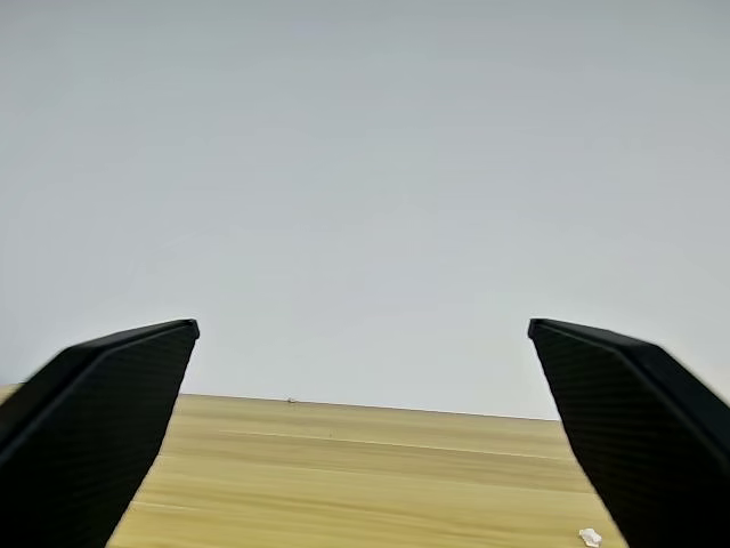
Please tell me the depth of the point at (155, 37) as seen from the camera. ~72.6 cm
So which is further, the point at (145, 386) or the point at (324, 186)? the point at (324, 186)
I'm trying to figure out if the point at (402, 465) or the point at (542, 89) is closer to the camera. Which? the point at (402, 465)
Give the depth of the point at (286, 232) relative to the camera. ~73.3 cm
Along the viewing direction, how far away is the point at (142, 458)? ~7.2 cm
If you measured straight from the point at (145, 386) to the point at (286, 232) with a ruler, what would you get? ~68.6 cm
